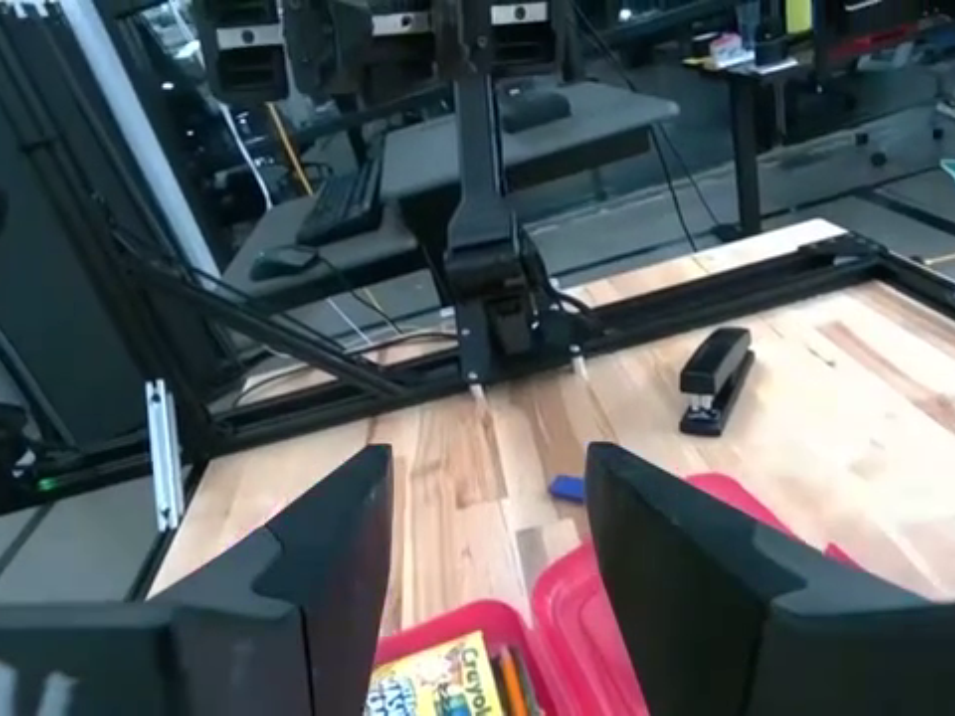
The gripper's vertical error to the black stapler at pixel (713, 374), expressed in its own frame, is 131 millimeters down.
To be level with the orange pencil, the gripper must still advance 185 millimeters.
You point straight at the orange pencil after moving 28 millimeters to the right and 230 millimeters down.
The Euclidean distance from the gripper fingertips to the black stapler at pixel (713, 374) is 439 millimeters.
